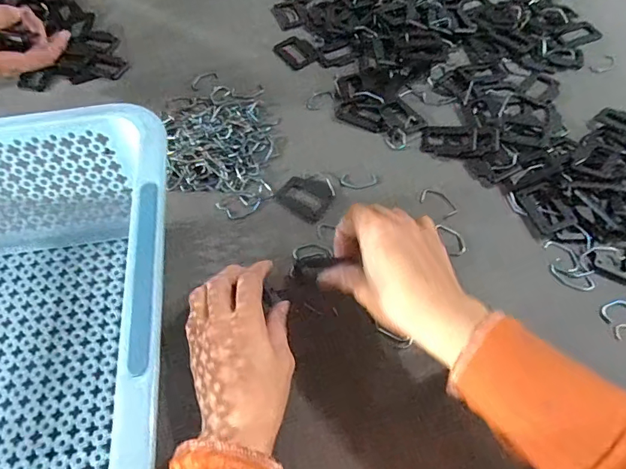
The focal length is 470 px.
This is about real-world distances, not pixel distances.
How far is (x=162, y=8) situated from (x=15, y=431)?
0.533 meters

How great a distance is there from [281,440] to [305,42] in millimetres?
450

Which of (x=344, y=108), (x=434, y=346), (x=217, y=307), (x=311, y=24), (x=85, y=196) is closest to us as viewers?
(x=434, y=346)

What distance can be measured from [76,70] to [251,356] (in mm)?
448

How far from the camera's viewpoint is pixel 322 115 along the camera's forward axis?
50.9 cm

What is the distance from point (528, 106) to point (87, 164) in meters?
0.435

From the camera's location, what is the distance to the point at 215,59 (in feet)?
1.870

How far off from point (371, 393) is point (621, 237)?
0.847 ft

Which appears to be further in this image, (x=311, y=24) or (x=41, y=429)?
(x=311, y=24)

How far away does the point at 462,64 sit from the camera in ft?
1.771

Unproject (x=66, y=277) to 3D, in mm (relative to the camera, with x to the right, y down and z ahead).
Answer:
(-217, 38, 414)

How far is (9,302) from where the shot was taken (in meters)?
0.404

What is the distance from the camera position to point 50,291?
1.338 feet

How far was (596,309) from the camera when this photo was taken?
37.6 centimetres

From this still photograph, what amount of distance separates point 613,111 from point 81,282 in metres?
0.545

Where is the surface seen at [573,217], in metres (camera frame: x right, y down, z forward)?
(0.231, -0.015, 0.416)

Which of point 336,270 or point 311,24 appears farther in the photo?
point 311,24

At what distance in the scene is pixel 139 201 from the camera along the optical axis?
305 millimetres

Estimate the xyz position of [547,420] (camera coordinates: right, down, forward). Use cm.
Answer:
(12.4, 9.9, 24.8)

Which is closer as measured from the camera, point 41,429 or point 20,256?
point 41,429

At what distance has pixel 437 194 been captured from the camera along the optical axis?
1.459ft

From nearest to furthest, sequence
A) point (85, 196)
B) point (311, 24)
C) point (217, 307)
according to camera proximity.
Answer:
point (217, 307), point (85, 196), point (311, 24)

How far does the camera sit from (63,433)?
34.2 centimetres
